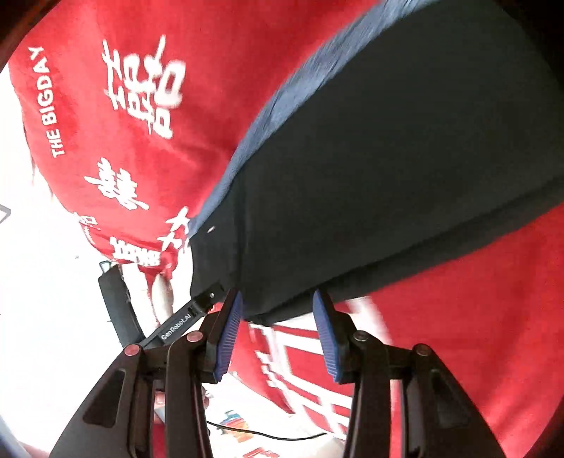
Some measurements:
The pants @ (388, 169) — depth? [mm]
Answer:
roughly 114 mm
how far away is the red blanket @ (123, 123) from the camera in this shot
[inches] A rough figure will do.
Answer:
roughly 10 in
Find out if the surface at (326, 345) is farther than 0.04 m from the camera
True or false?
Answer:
true
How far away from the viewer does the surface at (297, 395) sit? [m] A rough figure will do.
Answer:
roughly 0.23 m
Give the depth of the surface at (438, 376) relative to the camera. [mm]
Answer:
roughly 46 mm
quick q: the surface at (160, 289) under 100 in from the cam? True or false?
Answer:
true
